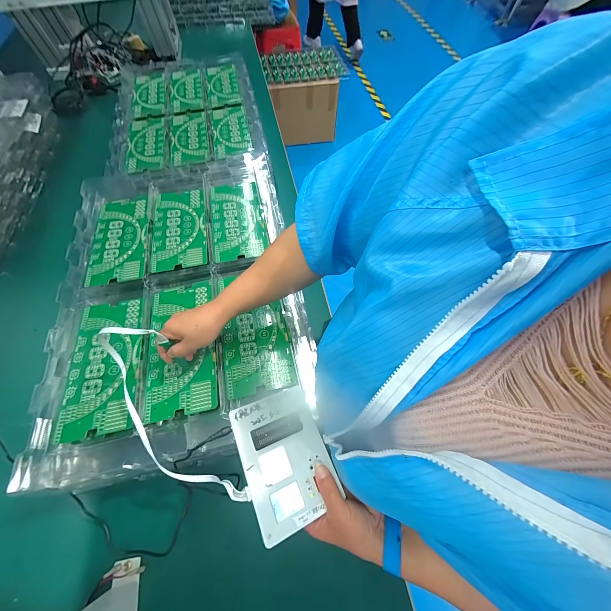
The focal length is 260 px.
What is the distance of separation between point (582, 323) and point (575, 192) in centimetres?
7.2

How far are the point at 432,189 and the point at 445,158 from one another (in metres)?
0.019

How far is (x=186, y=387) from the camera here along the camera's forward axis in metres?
0.428

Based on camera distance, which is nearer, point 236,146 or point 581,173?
point 581,173

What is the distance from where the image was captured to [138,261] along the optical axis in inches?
21.08

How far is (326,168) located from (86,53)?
4.294 feet

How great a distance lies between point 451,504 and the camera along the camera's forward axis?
17.3 centimetres

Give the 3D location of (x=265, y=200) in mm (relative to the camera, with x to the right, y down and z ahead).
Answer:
(-92, -244, 604)

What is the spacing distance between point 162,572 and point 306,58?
223.9 centimetres

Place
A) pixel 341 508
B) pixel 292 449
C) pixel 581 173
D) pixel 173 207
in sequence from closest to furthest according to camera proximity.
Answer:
pixel 581 173 → pixel 341 508 → pixel 292 449 → pixel 173 207

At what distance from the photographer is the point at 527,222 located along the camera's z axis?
0.142 meters

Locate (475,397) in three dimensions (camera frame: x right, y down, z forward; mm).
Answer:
(116, 63, 178)

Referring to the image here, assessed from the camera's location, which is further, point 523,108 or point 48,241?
point 48,241

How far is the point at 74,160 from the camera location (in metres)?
1.012

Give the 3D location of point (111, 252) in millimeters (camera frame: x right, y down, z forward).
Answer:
(-407, -112, 545)

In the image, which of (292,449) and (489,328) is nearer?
(489,328)

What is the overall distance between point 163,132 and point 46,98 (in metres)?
0.432

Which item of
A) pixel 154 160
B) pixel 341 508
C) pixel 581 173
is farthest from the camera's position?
pixel 154 160

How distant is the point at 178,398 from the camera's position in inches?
16.46

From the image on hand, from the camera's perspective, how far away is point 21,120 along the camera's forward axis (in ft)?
2.383

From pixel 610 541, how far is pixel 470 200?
0.185 metres

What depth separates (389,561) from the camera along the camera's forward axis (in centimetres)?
29.0

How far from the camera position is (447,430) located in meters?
0.184
